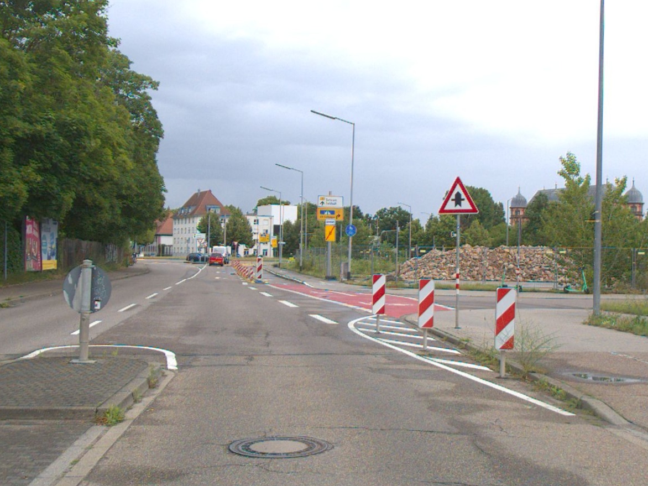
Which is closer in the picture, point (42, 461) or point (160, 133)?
point (42, 461)

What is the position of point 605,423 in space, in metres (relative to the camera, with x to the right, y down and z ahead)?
(2.62, 1.60, 8.29)

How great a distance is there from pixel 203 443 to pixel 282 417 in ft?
4.38

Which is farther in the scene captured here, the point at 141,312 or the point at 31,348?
the point at 141,312

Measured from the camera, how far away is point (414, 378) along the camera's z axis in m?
11.0

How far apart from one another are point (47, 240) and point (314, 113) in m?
15.3

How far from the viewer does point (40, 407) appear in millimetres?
8045

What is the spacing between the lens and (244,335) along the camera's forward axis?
16661mm

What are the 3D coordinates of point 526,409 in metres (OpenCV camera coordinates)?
(2.05, 1.61, 9.04)

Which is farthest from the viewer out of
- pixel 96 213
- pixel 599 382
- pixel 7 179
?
pixel 96 213

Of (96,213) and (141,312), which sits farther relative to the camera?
(96,213)

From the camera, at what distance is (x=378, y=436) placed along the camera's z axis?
24.2 ft

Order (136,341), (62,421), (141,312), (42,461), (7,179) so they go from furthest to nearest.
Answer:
(7,179), (141,312), (136,341), (62,421), (42,461)

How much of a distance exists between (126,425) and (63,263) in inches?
1624

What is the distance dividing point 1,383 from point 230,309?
14.4 metres

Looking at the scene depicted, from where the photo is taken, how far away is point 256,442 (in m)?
7.19

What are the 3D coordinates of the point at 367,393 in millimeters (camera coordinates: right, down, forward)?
(474, 1571, 9735)

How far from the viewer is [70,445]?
7067mm

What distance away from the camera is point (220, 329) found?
17.9 meters

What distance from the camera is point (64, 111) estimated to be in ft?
115

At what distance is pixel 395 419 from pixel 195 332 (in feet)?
30.7

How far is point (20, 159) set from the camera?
30.4 meters

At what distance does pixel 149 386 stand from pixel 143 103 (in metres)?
54.2
